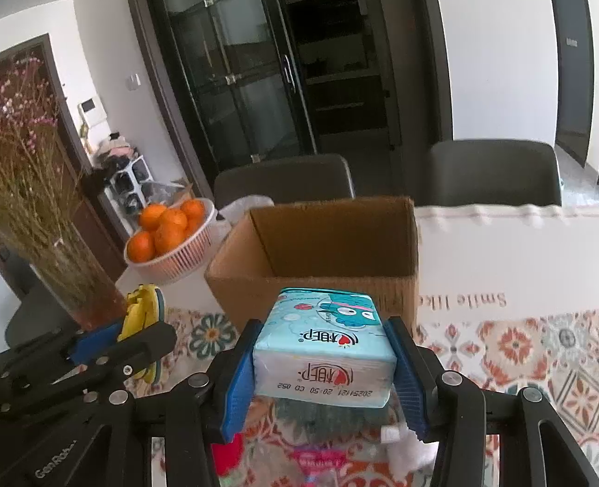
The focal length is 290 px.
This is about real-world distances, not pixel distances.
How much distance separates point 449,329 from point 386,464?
198mm

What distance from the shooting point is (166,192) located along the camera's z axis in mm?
1659

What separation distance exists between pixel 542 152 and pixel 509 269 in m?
0.369

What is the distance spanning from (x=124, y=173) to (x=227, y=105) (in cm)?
80.3

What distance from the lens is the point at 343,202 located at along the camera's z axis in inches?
14.30

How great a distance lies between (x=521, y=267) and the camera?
36.8 cm

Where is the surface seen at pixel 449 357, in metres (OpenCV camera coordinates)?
(0.188, 0.144, 0.305)

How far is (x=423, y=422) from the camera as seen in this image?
6.2 cm

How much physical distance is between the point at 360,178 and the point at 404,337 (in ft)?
7.404

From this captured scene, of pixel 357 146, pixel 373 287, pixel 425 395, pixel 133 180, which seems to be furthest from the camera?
pixel 357 146

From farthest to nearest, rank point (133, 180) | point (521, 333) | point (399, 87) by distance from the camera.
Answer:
1. point (133, 180)
2. point (399, 87)
3. point (521, 333)

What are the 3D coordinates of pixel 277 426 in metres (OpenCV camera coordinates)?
(-0.032, 0.222, 0.297)

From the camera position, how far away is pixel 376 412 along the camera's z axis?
25.8cm

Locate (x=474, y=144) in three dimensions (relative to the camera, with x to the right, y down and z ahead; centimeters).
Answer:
(39.8, -23.2, 53.9)

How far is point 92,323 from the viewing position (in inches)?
16.60

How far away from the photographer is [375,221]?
364mm

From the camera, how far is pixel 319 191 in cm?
64.1

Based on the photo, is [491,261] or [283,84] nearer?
[491,261]

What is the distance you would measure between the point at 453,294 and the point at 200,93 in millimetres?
1676

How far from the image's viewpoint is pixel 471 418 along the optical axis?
53 millimetres

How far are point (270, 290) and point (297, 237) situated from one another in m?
0.149

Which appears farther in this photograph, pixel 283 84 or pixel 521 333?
pixel 283 84

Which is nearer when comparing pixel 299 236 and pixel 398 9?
pixel 299 236
